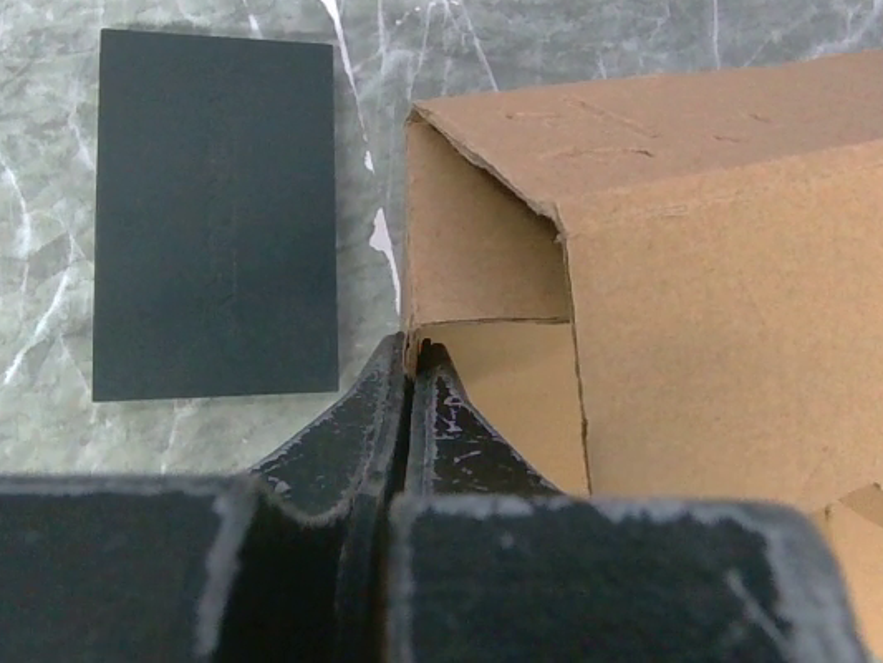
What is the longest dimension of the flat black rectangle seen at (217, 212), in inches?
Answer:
Around 6.2 in, longest side.
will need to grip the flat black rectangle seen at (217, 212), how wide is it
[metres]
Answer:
Approximately 0.100 m.
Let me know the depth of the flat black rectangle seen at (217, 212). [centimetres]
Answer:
I'd say 30.8 cm.
